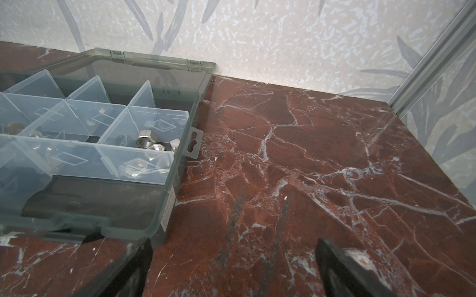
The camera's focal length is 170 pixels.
What translation, sideways and vertical only, points the jaws at the nut seen at (147, 138)? Roughly is fine.

Correction is 0.11 meters to the left and 0.00 meters up.

Report the distance the nut seen at (147, 138) lies ahead of the fingertips along the gripper's heading. Roughly is fine.

Roughly 0.14 meters ahead of the tips.

